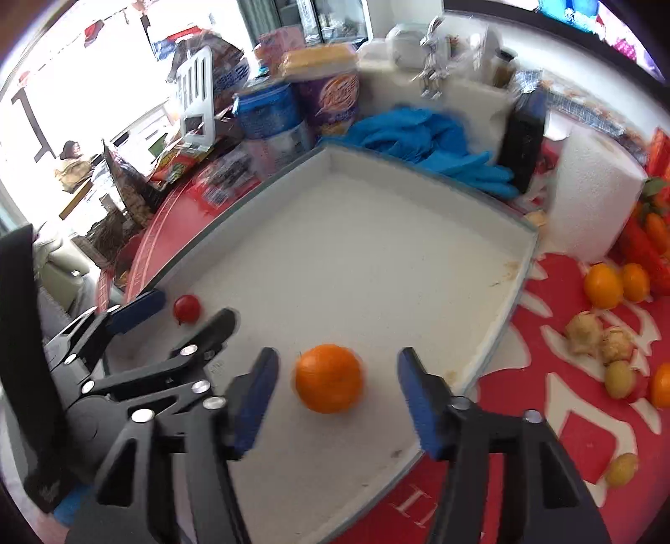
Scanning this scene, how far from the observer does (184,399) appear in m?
0.082

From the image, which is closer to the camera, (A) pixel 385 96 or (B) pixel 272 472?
(B) pixel 272 472

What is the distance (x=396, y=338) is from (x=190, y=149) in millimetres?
395

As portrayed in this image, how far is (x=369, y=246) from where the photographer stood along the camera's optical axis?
0.609 ft

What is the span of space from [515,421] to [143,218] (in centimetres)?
48.5

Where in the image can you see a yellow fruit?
(623,469)

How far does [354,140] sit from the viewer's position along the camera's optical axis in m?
0.232

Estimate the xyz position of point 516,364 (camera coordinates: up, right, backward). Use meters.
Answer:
(-0.047, 0.108, -0.124)

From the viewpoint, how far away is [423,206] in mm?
197

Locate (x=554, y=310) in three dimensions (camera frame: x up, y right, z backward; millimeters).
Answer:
(-17, 152, -134)

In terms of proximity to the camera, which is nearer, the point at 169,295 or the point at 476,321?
the point at 476,321

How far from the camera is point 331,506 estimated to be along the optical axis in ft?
0.326

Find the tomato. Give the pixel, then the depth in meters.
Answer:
(187, 309), 0.166 meters

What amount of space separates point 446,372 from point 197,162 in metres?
0.409

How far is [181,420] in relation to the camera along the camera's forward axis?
2.57 inches

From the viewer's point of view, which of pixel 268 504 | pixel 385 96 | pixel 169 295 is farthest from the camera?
pixel 385 96

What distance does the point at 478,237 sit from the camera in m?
0.172

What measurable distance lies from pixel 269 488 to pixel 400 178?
0.236 meters

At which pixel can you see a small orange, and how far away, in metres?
(329, 379), 0.110 metres

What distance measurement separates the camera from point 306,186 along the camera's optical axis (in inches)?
8.98
